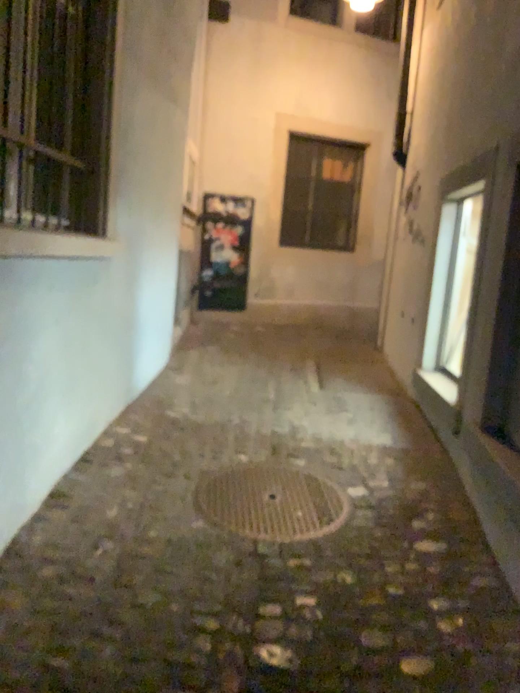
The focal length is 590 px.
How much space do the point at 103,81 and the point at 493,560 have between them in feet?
9.06

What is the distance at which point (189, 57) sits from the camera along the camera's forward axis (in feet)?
14.4

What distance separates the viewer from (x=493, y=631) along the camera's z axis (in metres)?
1.81

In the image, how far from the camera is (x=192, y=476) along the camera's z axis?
110 inches

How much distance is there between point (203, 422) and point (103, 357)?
720mm

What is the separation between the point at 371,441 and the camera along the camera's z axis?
11.0ft

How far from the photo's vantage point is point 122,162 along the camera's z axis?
3.12 metres

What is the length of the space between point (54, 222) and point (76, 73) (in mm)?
842

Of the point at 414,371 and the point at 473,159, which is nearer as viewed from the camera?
the point at 473,159

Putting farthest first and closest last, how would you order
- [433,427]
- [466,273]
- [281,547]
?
[433,427]
[466,273]
[281,547]

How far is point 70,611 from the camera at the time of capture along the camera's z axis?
1771 mm

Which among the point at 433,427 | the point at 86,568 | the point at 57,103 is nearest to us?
the point at 86,568

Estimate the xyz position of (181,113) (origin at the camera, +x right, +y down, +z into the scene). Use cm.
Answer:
(-57, -166, 432)

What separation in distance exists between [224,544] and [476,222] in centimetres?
198

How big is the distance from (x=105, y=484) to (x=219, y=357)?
240 centimetres

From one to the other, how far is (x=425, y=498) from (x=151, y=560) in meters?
1.28

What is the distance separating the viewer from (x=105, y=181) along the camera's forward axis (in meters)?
2.95

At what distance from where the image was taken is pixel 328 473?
2.93m

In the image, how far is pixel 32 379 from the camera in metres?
2.28

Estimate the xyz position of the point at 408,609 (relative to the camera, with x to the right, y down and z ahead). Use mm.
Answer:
(487, 877, 1902)

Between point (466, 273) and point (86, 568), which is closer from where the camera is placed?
point (86, 568)

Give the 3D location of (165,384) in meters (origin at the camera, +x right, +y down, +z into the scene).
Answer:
(-0.65, 0.32, 4.09)

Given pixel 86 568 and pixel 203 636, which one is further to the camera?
pixel 86 568
